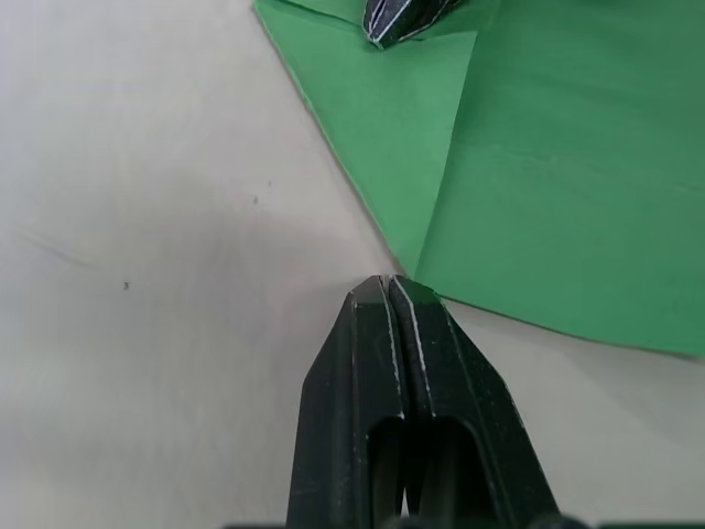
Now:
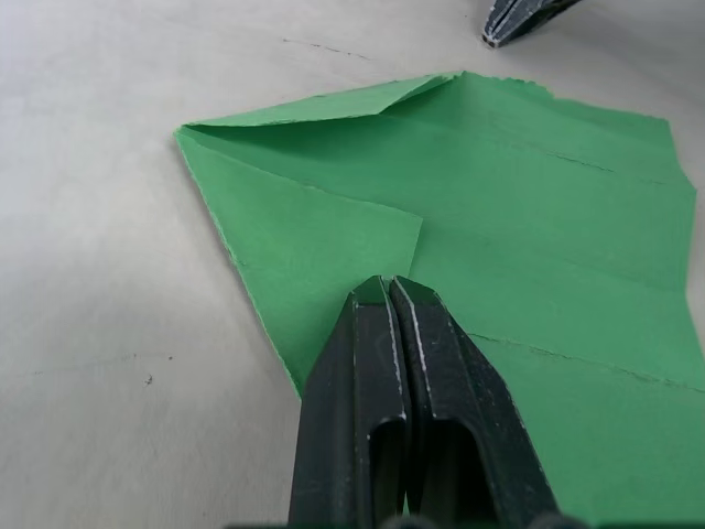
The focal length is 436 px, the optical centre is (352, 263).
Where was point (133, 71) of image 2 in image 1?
out of view
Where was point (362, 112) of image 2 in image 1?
out of view
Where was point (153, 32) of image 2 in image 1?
out of view
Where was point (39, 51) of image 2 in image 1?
out of view
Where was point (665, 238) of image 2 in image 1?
out of view
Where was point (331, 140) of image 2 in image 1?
out of view
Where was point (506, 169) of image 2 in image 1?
out of view
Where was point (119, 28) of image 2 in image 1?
out of view
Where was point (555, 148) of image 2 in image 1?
out of view
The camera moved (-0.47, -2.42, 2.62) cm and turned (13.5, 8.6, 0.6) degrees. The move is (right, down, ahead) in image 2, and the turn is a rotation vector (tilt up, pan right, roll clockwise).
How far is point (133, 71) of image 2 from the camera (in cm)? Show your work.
Match in image 1: out of view, so can't triangulate
Estimated depth ≈ 13.1 cm
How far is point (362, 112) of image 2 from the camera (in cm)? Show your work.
Match in image 1: out of view, so can't triangulate
Estimated depth ≈ 12.5 cm
